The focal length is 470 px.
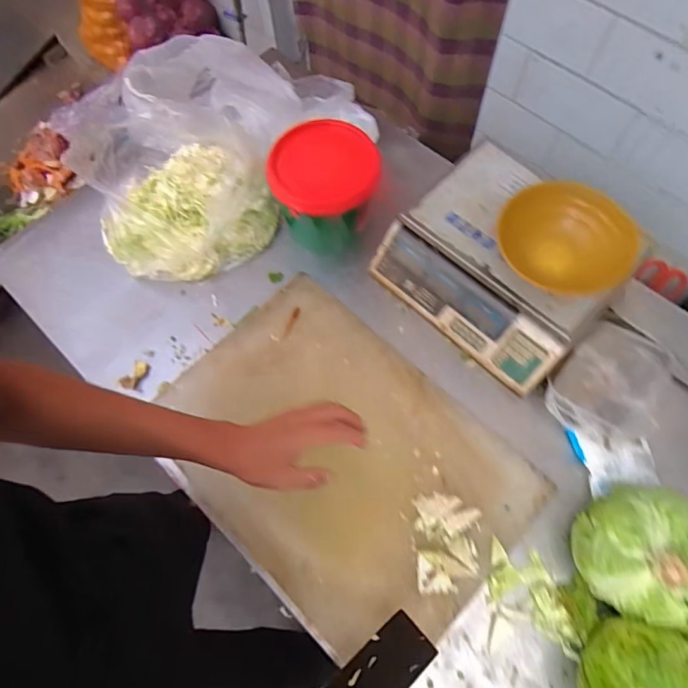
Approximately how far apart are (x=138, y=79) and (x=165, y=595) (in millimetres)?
985

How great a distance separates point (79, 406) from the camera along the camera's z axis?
49.6cm

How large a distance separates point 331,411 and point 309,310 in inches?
12.98

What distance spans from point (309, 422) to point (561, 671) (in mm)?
485

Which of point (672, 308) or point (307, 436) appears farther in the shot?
point (672, 308)

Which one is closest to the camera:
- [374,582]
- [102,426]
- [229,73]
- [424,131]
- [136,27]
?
[102,426]

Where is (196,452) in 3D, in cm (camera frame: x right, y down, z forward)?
(-16.4, 12.1, 52.8)

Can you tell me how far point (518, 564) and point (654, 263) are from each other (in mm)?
893

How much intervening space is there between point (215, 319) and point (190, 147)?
367 mm

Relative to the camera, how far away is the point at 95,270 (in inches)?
35.77

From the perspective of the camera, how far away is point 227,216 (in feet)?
2.643

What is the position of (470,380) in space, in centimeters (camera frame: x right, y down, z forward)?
(21.8, 6.2, 81.4)

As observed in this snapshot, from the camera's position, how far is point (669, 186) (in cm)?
100.1

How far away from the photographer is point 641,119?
37.10 inches

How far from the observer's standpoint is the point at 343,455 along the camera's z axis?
74.0cm

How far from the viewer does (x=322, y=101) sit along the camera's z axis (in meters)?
1.000

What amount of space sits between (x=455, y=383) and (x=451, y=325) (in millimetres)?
101

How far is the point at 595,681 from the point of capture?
55.6 centimetres

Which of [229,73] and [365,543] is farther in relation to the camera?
[229,73]

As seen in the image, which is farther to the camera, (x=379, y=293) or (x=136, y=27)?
(x=136, y=27)

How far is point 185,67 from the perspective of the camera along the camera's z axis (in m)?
1.022

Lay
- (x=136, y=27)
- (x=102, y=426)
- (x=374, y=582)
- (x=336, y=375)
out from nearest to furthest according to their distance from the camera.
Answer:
(x=102, y=426) → (x=374, y=582) → (x=336, y=375) → (x=136, y=27)

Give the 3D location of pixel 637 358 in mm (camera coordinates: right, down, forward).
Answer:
(467, 23, 753)
